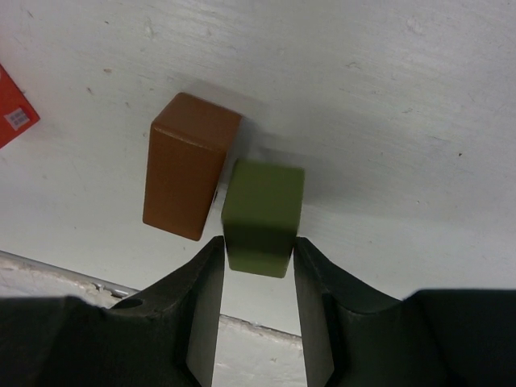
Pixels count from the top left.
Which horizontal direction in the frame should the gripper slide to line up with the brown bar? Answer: left
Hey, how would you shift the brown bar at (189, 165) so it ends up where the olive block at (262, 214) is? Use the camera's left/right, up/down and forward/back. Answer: right 1.1 inches / down 0.7 inches / back 0.2 inches
